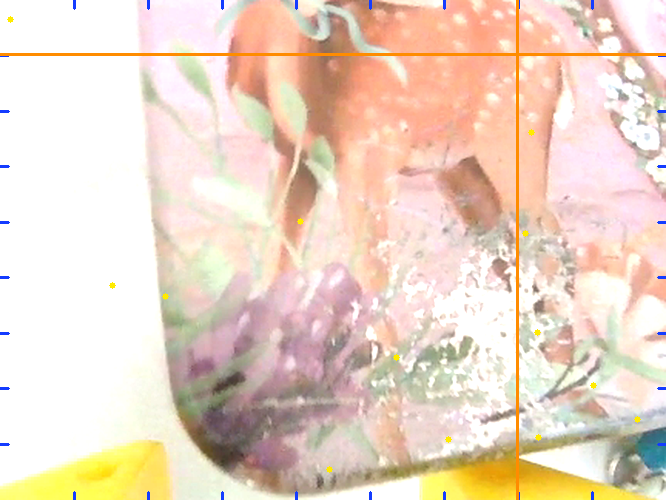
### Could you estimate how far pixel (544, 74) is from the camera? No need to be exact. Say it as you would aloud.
Eight centimetres

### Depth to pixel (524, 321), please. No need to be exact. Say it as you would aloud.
Seven centimetres

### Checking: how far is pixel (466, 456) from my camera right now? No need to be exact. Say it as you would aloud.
Seven centimetres

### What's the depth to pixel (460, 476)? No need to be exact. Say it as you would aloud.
Eight centimetres

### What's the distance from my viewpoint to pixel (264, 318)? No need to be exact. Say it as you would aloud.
Seven centimetres

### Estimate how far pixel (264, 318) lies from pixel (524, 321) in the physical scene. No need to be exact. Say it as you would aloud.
Three centimetres

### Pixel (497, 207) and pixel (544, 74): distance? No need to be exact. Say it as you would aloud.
Two centimetres

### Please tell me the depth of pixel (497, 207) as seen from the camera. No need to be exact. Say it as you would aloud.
Eight centimetres

